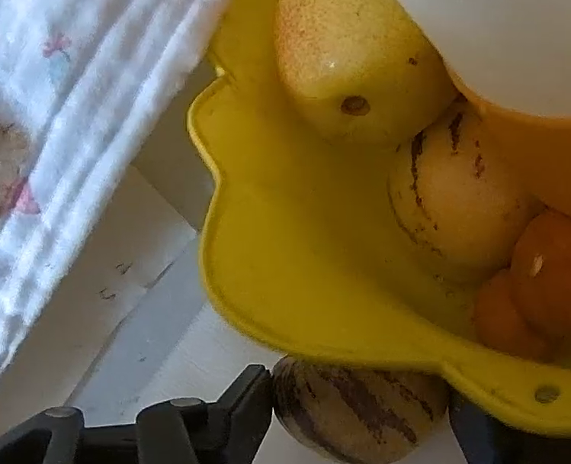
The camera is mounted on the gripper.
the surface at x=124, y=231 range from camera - 8.2 in.
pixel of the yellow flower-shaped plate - x=278, y=297
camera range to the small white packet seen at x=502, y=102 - Not found.
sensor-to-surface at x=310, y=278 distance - 4.3 in.
